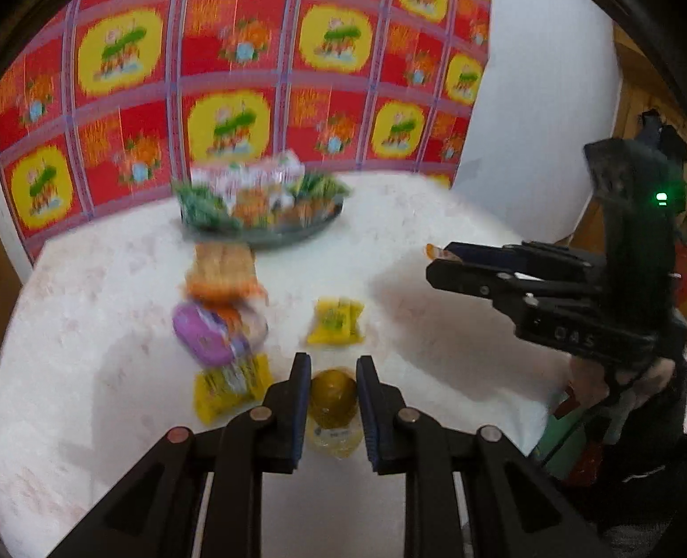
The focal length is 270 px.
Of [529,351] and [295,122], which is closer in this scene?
[529,351]

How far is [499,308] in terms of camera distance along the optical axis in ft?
0.400

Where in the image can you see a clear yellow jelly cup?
(333, 399)

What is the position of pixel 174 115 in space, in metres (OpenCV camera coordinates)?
(-0.207, -0.210, 0.246)

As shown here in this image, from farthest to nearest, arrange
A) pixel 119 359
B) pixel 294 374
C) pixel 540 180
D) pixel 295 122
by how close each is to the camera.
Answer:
1. pixel 540 180
2. pixel 295 122
3. pixel 119 359
4. pixel 294 374

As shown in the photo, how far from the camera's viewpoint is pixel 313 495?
0.098 metres

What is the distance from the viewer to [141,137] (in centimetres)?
23.7

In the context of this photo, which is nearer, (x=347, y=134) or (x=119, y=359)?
(x=119, y=359)

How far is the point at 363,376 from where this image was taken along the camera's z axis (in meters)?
0.100

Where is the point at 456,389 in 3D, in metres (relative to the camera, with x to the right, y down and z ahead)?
(0.074, 0.070, 0.154)

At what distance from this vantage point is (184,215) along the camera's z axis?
21.1 cm

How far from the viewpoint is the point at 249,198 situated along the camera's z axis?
25.6cm

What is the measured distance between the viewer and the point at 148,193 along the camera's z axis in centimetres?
28.9

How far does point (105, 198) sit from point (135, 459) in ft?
1.116

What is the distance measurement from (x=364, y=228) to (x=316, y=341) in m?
0.158

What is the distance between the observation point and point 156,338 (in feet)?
0.482

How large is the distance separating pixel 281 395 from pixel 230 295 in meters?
0.068

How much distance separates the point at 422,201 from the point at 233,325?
1.024 feet
